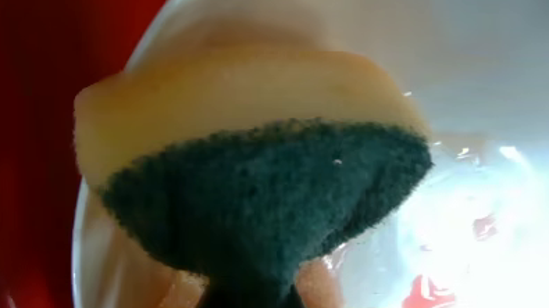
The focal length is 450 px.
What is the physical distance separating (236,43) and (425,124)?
0.159ft

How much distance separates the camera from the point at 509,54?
0.344 ft

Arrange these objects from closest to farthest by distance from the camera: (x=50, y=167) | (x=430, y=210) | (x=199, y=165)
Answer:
1. (x=199, y=165)
2. (x=50, y=167)
3. (x=430, y=210)

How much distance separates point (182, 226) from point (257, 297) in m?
0.02

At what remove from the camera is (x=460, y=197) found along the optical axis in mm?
116

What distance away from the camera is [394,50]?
0.10 metres

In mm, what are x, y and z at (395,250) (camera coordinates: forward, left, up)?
(118, -31, -24)

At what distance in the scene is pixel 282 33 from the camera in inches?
3.50

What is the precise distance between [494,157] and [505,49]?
0.088ft

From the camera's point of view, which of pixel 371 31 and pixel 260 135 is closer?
pixel 260 135

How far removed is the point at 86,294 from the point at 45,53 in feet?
0.17

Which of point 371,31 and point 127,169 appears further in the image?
point 371,31

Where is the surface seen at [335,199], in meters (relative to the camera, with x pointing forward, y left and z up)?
(0.077, -0.010, -0.008)

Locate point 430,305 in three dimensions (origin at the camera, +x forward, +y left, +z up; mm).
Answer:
(128, -42, -41)

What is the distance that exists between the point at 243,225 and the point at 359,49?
47mm

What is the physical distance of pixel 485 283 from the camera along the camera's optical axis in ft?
0.42

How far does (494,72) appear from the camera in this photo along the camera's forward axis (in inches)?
4.18

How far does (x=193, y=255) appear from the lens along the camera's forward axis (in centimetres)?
7.5

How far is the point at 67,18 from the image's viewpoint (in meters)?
0.09

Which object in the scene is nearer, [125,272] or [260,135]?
[260,135]

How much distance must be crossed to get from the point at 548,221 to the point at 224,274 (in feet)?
0.32

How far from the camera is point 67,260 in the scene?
100 mm

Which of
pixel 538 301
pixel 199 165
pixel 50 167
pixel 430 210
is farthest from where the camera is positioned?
pixel 538 301
